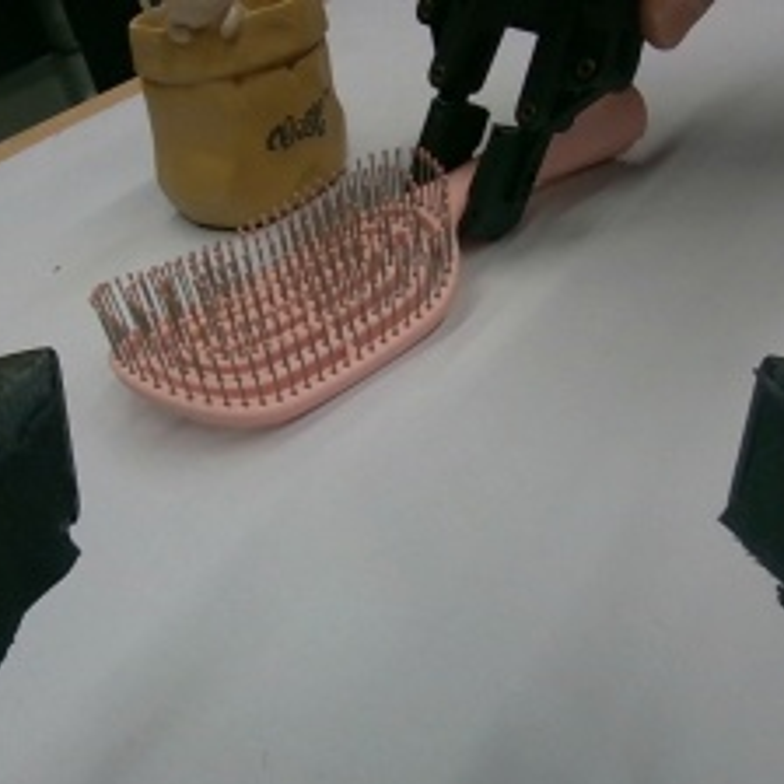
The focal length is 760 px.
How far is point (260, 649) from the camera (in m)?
0.166
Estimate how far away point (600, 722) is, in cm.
14.2
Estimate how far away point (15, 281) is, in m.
0.319
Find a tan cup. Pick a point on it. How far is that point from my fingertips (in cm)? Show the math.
Where the fingertips would meet: at (383, 387), depth ≈ 10.8 cm
Tan cup: at (239, 96), depth ≈ 28.2 cm
Forward = object depth − fingertip depth = 28.2 − 10.8 = 17.4 cm
Right of the fingertips ≈ -4.6 cm
Down from the fingertips ≈ -11.6 cm
Distance = √(forward² + right² + down²) = √(17.4² + (-4.6)² + (-11.6)²) = 21.4 cm
